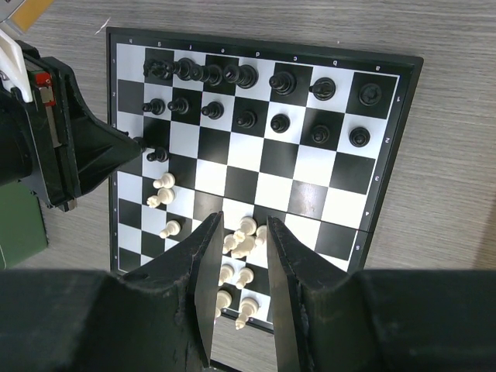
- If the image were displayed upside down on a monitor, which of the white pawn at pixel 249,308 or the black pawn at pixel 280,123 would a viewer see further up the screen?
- The white pawn
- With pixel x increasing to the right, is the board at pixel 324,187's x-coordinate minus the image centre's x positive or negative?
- Positive
